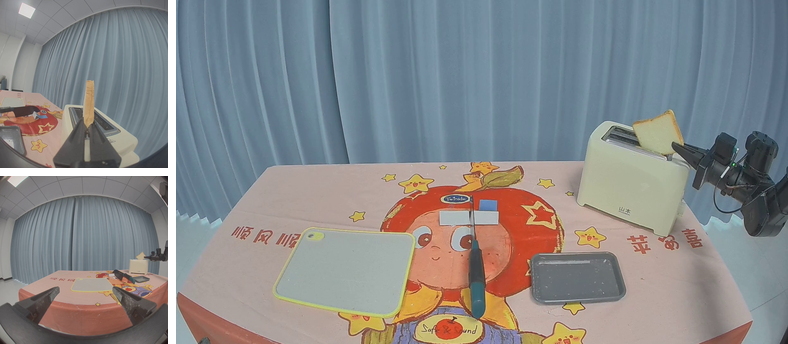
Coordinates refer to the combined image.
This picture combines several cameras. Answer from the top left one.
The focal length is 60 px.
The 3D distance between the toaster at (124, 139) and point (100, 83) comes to 32.3 in.
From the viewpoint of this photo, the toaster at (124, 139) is 3.1 in away.
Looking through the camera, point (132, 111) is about 23.8 in away.
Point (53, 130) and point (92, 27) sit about 69.9 in from each other.
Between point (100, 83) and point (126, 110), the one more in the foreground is point (126, 110).
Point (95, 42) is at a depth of 40.2 in.
